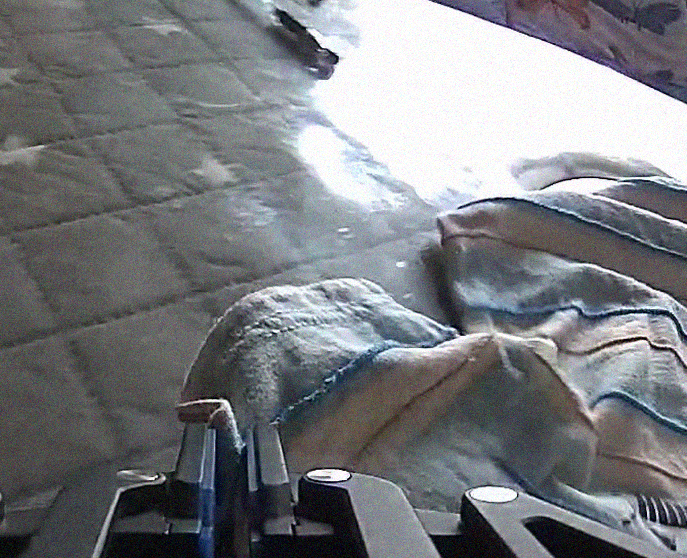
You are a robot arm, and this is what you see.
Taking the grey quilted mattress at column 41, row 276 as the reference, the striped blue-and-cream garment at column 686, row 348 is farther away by 6.8cm.
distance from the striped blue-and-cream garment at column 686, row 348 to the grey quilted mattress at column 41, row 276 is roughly 27.5cm
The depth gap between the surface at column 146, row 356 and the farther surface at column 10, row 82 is 10.0cm.
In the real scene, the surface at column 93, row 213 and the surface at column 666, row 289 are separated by 27.0cm, point to point.
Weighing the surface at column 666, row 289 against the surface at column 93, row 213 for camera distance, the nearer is the surface at column 93, row 213.
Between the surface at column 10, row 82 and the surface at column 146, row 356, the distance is 18.7cm.
